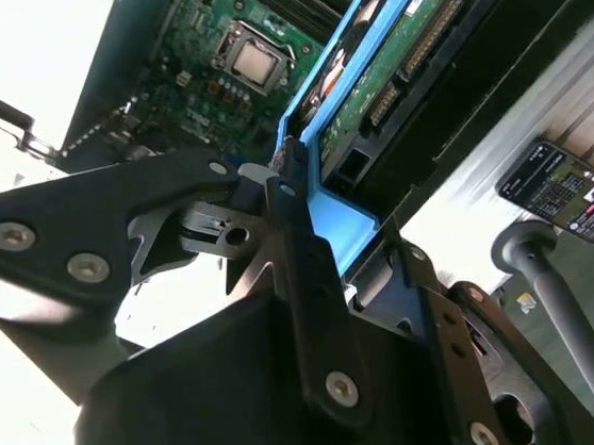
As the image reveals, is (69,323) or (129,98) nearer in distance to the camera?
(69,323)

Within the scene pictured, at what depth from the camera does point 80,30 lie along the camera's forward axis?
27.7 cm

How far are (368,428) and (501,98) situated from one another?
0.270 metres

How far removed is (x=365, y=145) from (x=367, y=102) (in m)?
0.013

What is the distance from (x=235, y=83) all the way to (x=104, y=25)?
0.167m

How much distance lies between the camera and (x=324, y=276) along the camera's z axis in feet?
0.283

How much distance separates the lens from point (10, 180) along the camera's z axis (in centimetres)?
52.1

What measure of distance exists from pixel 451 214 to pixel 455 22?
0.443m

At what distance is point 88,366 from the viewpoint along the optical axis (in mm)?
65

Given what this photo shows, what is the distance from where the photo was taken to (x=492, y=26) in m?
0.104

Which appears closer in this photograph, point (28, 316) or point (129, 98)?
point (28, 316)

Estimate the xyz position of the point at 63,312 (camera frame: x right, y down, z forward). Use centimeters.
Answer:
(-3.5, 1.4, 6.4)

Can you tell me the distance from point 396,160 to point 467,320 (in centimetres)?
4.9

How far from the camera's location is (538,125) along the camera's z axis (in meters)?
0.456

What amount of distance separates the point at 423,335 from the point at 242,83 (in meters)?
0.386

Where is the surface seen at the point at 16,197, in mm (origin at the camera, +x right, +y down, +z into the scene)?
(-49, -4, 73)

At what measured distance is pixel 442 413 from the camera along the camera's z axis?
2.81 inches

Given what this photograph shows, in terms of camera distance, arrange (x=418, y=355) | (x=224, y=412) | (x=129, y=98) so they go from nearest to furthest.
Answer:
(x=224, y=412), (x=418, y=355), (x=129, y=98)

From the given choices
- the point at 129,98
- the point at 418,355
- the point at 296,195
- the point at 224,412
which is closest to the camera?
the point at 224,412

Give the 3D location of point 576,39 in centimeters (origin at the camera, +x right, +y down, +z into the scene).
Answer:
(28.0, -18.3, 41.1)

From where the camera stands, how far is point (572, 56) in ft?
1.374

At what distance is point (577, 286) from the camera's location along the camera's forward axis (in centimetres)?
170.8
